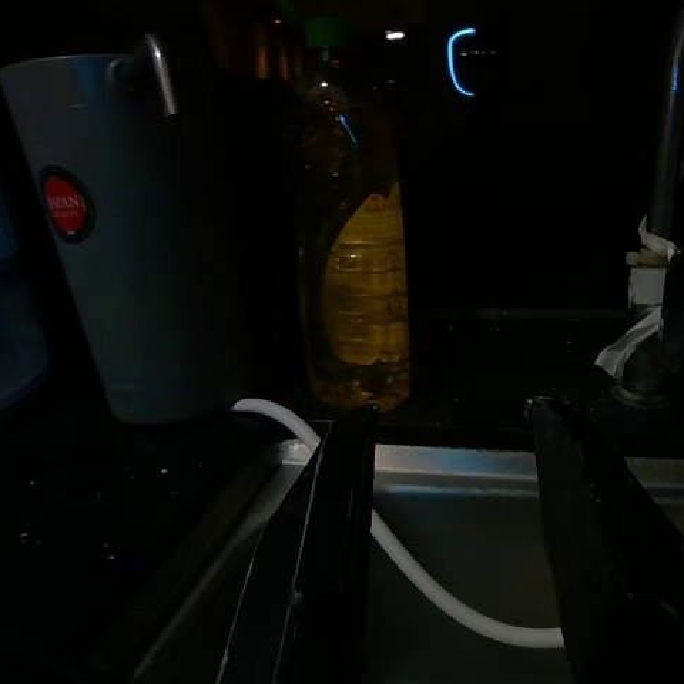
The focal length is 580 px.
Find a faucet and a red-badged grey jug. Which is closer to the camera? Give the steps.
Faucet: pixel (653, 385), depth ~ 40.4 cm
Red-badged grey jug: pixel (130, 200), depth ~ 36.5 cm
Compare the depths: 36.5 < 40.4
Closer to the camera: red-badged grey jug
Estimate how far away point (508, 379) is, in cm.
45.6
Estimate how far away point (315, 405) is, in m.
0.446
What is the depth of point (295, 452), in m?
0.420
